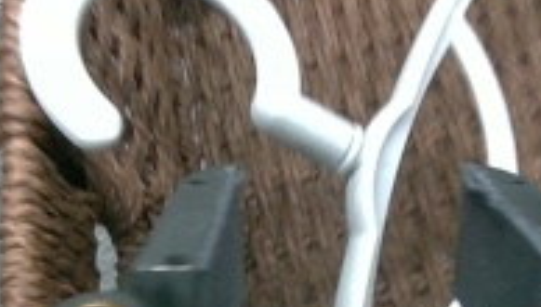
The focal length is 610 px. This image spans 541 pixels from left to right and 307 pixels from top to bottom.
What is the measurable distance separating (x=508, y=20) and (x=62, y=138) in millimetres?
184

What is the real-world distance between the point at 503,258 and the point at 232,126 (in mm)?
163

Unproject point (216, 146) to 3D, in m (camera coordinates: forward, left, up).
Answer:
(0.235, 0.020, 0.003)

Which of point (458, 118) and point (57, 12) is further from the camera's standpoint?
point (458, 118)

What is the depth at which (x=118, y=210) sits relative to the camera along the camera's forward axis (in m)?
0.148

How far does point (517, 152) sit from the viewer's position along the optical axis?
0.211 m

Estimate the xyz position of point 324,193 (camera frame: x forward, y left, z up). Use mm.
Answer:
(217, -20, -15)

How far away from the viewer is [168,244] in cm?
8.2

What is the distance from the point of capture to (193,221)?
0.292ft

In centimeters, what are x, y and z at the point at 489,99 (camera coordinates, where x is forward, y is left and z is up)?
(20.6, -7.6, 1.9)

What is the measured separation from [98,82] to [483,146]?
0.135 meters

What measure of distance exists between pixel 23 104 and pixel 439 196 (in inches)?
5.59

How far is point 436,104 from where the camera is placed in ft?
0.746

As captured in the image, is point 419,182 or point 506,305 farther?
point 419,182

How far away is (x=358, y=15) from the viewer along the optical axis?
253mm

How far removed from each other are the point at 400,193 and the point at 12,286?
0.142 m

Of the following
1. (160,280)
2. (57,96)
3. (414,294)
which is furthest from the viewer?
(414,294)

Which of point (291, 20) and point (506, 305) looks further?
point (291, 20)

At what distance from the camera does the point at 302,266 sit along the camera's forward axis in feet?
0.674

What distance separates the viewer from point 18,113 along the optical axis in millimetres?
120

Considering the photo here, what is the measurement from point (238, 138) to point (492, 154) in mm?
93

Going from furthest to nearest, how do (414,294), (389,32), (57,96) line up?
(389,32)
(414,294)
(57,96)

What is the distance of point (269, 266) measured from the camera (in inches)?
8.18
